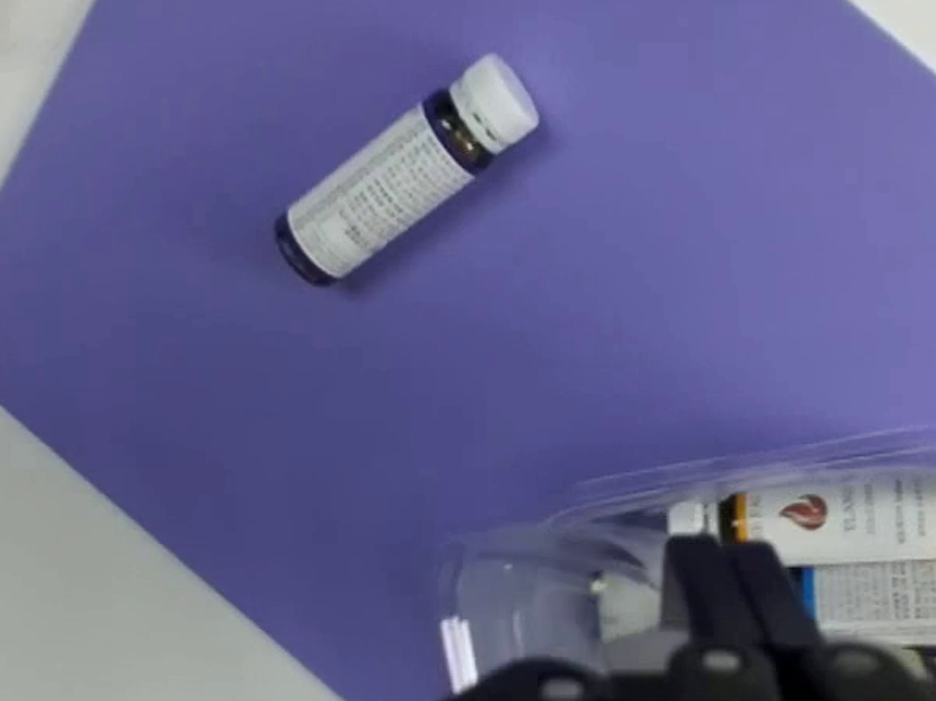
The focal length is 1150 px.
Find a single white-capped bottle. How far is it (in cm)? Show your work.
Location: (389, 190)
Endpoints: (289, 262), (521, 83)
Apparent size = √((521 - 289)² + (262 - 83)²) = 293 px
Actual size ≈ 8.1 cm
Distance from the camera = focal length · actual size / apparent size = 1150 · 8.1 / 293 = 31.8 cm
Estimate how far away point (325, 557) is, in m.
0.380
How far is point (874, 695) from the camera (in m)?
0.122
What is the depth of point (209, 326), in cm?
36.4
